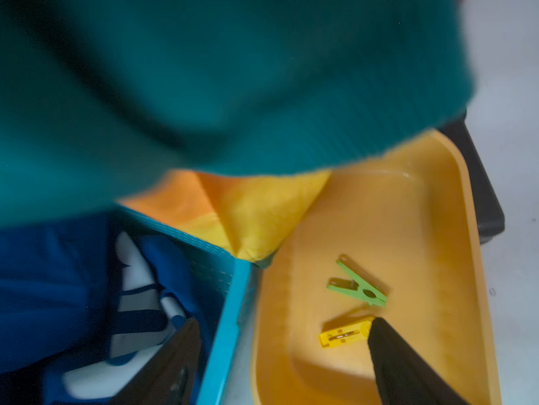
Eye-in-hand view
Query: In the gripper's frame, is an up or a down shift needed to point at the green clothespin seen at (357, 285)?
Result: It's down in the gripper's frame.
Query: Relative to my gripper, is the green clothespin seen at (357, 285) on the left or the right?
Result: Right for the green clothespin seen at (357, 285).
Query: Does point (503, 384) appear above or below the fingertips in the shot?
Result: Point (503, 384) appears below the fingertips in the shot.
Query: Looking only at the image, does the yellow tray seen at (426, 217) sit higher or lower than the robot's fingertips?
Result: The yellow tray seen at (426, 217) is higher in the image.
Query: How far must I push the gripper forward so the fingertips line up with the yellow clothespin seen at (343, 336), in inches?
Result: Still 3.1 inches.
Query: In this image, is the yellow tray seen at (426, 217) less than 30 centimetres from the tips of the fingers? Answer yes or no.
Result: Yes.
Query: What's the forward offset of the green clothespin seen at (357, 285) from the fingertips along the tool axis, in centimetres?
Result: 10.9 centimetres in the pointing direction.
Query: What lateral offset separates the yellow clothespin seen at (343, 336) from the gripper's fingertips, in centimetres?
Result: Just about 5.7 centimetres right.
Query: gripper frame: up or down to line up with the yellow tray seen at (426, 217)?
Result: It's down.
